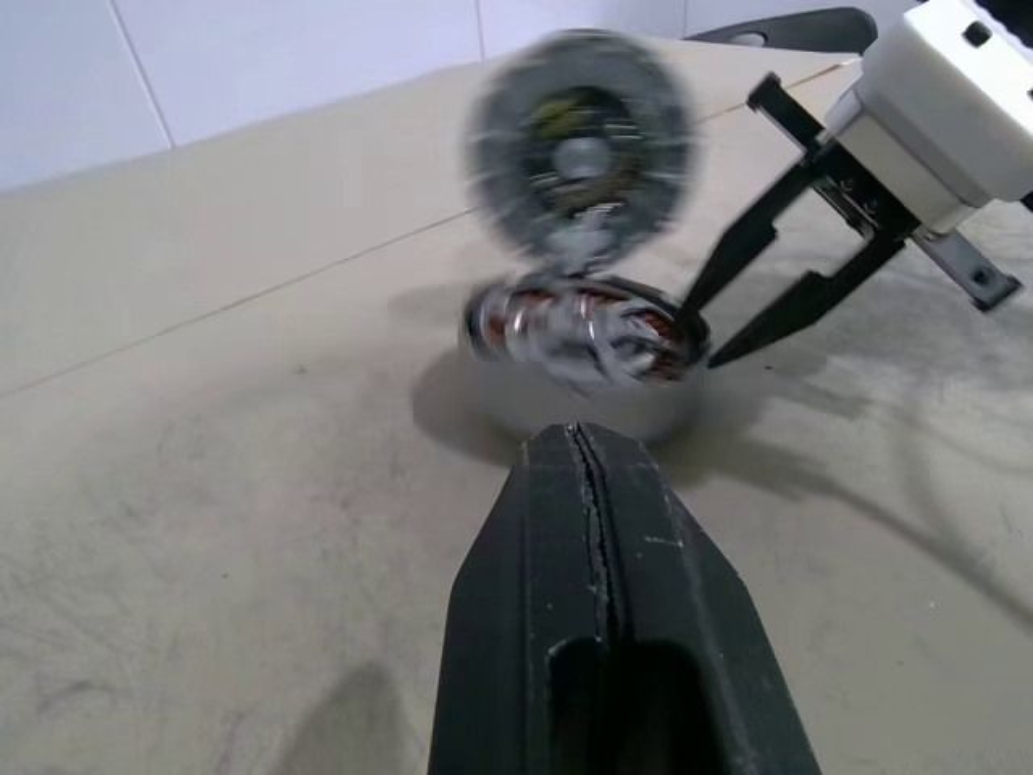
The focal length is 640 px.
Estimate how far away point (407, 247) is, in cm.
38.2
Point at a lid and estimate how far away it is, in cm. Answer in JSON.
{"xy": [578, 136], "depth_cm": 22.0}
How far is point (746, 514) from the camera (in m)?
0.21
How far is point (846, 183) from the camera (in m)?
0.20
